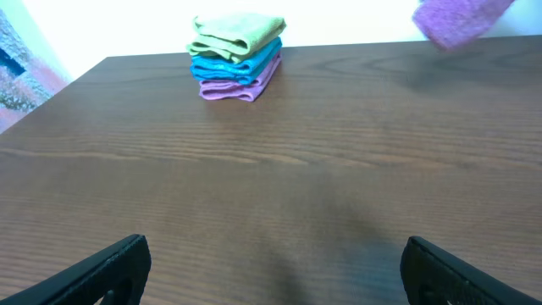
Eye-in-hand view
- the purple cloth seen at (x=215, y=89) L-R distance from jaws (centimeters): 9.4 to the left
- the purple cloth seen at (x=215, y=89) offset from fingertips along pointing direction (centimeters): 37.7
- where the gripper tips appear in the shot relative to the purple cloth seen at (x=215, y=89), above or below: below
